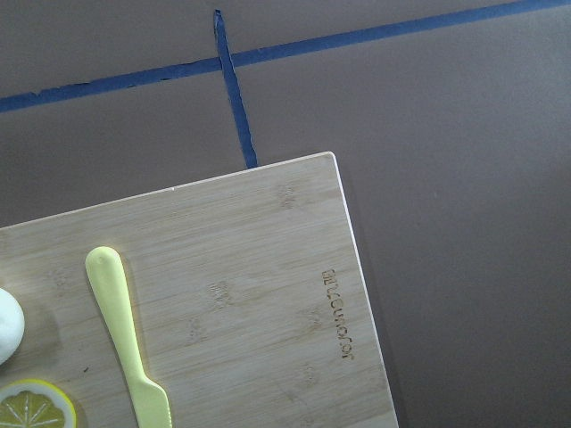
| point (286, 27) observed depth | 0.319 meters |
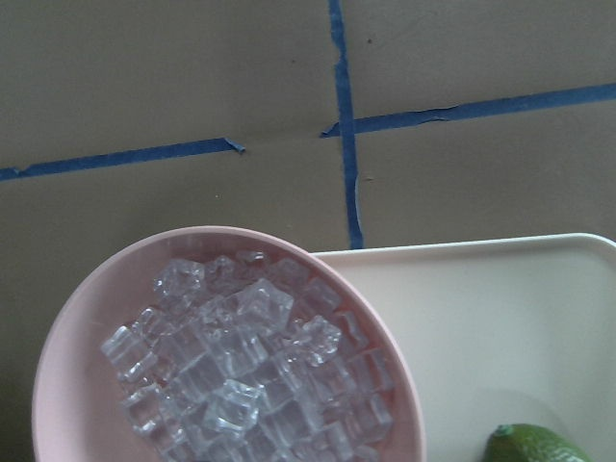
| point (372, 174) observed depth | 0.307 meters |
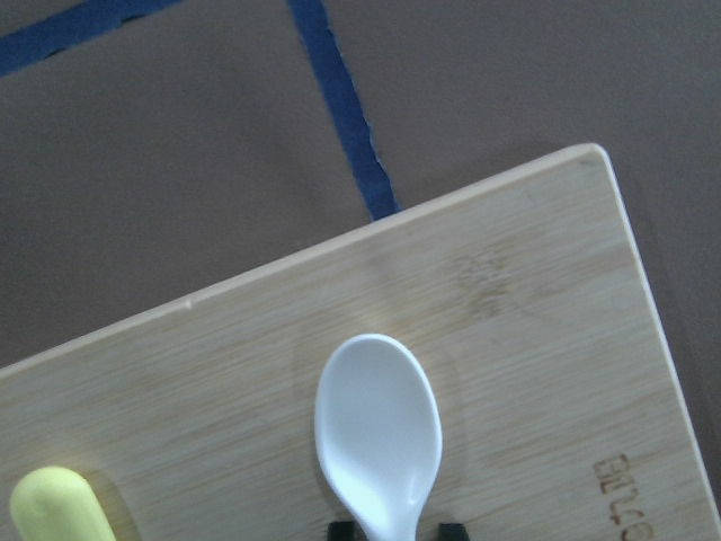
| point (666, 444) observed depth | 0.150 meters |
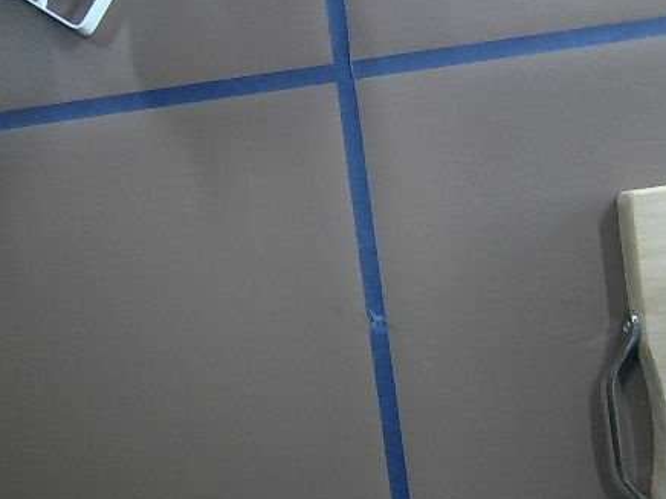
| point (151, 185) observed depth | 0.377 meters |
